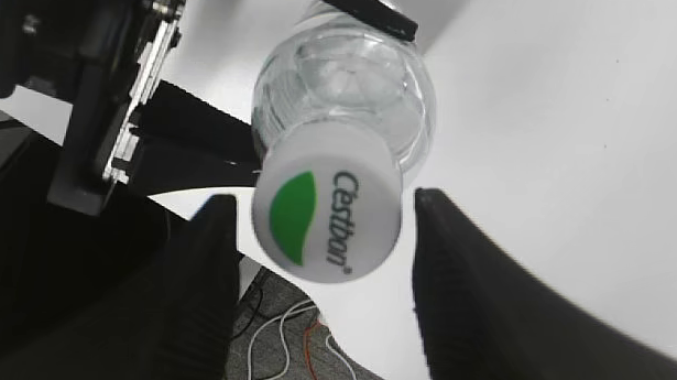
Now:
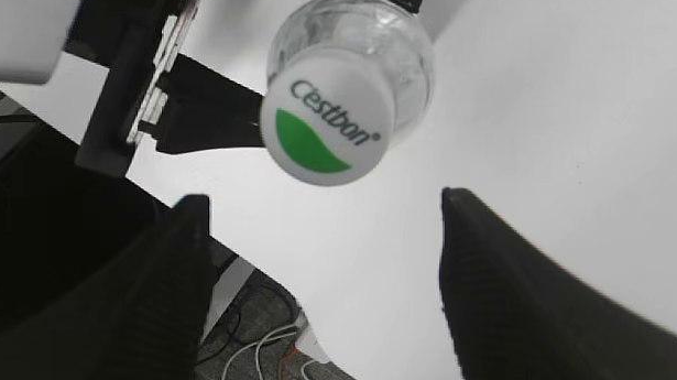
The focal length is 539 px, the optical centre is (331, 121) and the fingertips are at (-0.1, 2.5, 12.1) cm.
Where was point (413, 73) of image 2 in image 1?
[412, 105]
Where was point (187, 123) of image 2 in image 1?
[157, 164]
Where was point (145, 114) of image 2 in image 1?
[118, 150]
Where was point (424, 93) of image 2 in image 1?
[425, 127]
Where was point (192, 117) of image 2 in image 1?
[162, 158]
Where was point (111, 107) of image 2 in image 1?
[80, 142]
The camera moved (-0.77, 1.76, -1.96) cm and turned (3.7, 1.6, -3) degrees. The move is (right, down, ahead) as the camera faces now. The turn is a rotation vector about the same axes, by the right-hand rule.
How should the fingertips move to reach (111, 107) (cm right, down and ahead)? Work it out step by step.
Same point in image 1: (80, 142)
Lens distortion: small
Without the rotation = (80, 142) rotated by (-3.7, -1.6, 3) degrees = (59, 164)
Disparity in y = 164 - 107 = 57 px
Pixels from centre = 164 - 121 = 43 px
Depth = (focal length · move down - pixels from centre · move ahead) / disparity = (539 · 1.76 - 43 · (-1.96)) / 57 = (948.64 - (-84.28)) / 57 = 1032.92 / 57 = 18.1 cm
Right of the camera = (x - centre x) · depth / focal length = (111 - 331) · 18.1 / 539 = -7.4 cm
Down from the camera = (y - centre y) · depth / focal length = (107 - 121) · 18.1 / 539 = -0.5 cm
Offset = (right, down, depth) - fingertips = (-7.4, -0.5, 18.1) - (-0.1, 2.5, 12.1) = (-7.3, -3.0, 6.0) cm
Would closing now pinch that exact spot? no
